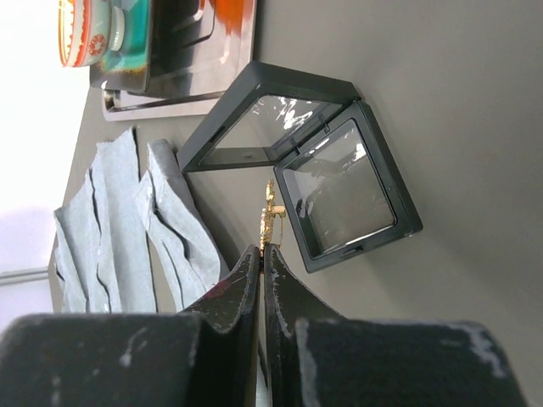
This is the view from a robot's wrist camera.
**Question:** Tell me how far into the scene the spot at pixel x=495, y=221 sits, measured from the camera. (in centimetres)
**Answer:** Approximately 12.7 centimetres.

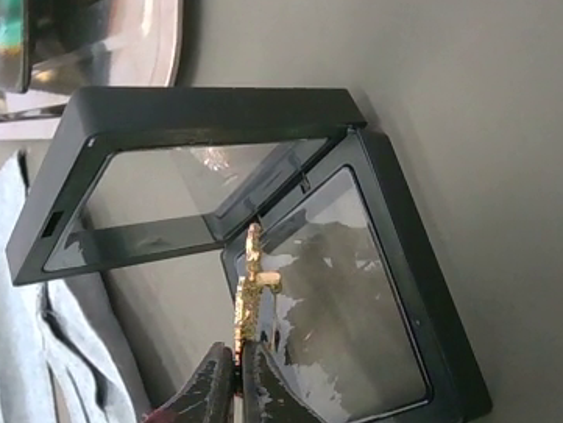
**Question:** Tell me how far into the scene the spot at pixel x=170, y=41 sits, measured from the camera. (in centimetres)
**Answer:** Approximately 21.3 centimetres.

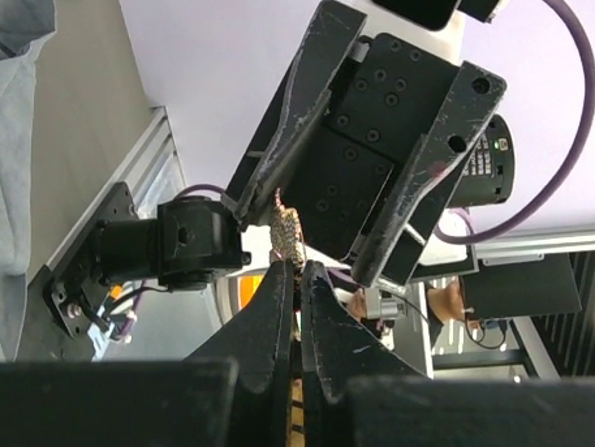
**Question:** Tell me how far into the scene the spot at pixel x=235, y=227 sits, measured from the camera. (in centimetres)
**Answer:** Approximately 49.6 centimetres.

